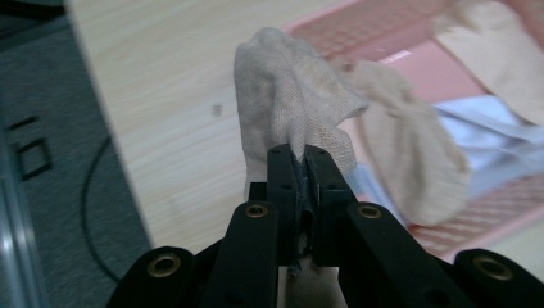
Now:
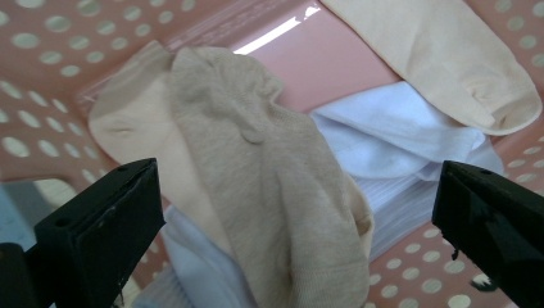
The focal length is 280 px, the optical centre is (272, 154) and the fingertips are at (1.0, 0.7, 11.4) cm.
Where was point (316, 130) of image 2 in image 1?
[433, 112]
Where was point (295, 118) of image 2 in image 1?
[422, 105]
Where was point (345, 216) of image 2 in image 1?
[452, 161]
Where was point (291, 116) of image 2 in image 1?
[420, 103]
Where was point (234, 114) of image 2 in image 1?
[385, 99]
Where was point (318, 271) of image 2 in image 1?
[438, 180]
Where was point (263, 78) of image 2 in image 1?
[402, 81]
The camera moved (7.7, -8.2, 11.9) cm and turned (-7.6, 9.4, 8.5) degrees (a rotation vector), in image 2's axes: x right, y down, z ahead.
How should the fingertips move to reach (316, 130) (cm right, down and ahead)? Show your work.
In image 1: (433, 112)
Lens distortion: small
With the camera's turn undone = (433, 112) rotated by (7.6, -9.4, -8.5) degrees = (371, 58)
Disparity in y = 58 - 130 = -72 px
Pixels from centre = 58 - 154 = -96 px
Depth = (focal length · move down - pixels from centre · move ahead) / disparity = (280 · (-8.2) - (-96) · 11.9) / (-72) = (-2296 - (-1142.4)) / (-72) = -1153.6 / (-72) = 16.0 cm
Right of the camera = (x - centre x) · depth / focal length = (316 - 272) · 16.0 / 280 = 2.5 cm
Down from the camera = (y - centre y) · depth / focal length = (130 - 154) · 16.0 / 280 = -1.4 cm
Offset = (right, down, depth) - fingertips = (2.5, -1.4, 16.0) - (1.0, 0.7, 11.4) = (1.5, -2.1, 4.6) cm
Is that point where the fingertips would close? no
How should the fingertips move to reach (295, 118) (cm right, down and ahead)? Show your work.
In image 1: (422, 105)
Lens distortion: small
With the camera's turn undone = (422, 105) rotated by (7.6, -9.4, -8.5) degrees = (360, 52)
Disparity in y = 52 - 118 = -66 px
Pixels from centre = 52 - 154 = -102 px
Depth = (focal length · move down - pixels from centre · move ahead) / disparity = (280 · (-8.2) - (-102) · 11.9) / (-66) = (-2296 - (-1213.8)) / (-66) = -1082.2 / (-66) = 16.4 cm
Right of the camera = (x - centre x) · depth / focal length = (295 - 272) · 16.4 / 280 = 1.3 cm
Down from the camera = (y - centre y) · depth / focal length = (118 - 154) · 16.4 / 280 = -2.1 cm
Offset = (right, down, depth) - fingertips = (1.3, -2.1, 16.4) - (1.0, 0.7, 11.4) = (0.3, -2.8, 5.0) cm
Is that point where the fingertips would close? no
